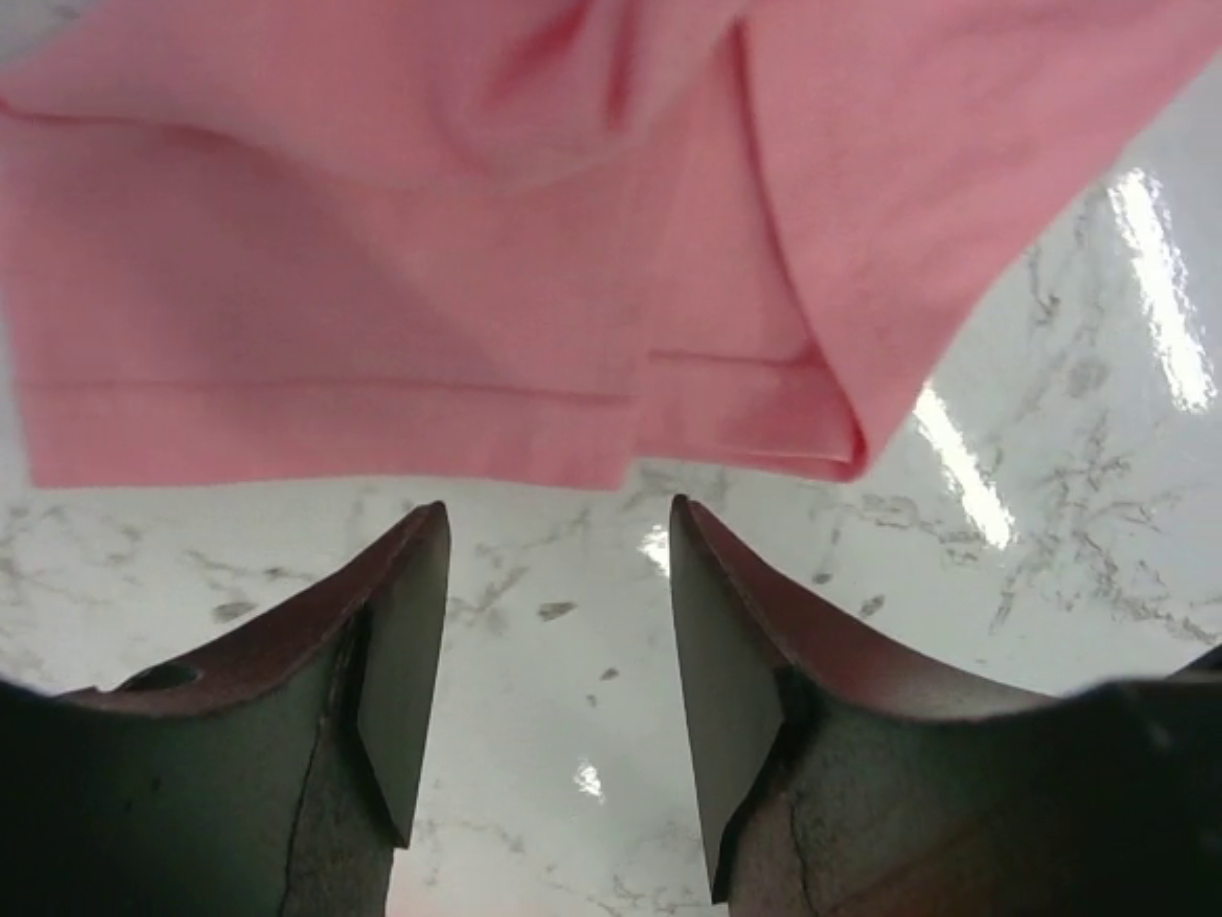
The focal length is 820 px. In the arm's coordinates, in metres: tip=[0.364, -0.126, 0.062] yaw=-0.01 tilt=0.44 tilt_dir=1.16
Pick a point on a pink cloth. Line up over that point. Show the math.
Pink cloth: at (522, 195)
Going straight down, the gripper lands at: (515, 395)
Offset right in the image ≈ 0.003 m
Offset up in the image ≈ 0.047 m
Image right, in the arm's axes = (cos(yaw), sin(yaw)) = (cos(-0.01), sin(-0.01)) = (1.000, -0.010)
Image up, in the arm's axes = (-sin(yaw), cos(yaw)) = (0.010, 1.000)
Move = offset right × image right + offset up × image up = 0.003 × (1.000, -0.010) + 0.047 × (0.010, 1.000) = (0.003, 0.047) m
New position = tip + move = (0.364, -0.126) + (0.003, 0.047) = (0.367, -0.079) m
Length of the move = √(0.003² + 0.047²) = 0.047 m
Already lined up (within 0.02 m)? 0.047 ≥ 0.02, so no
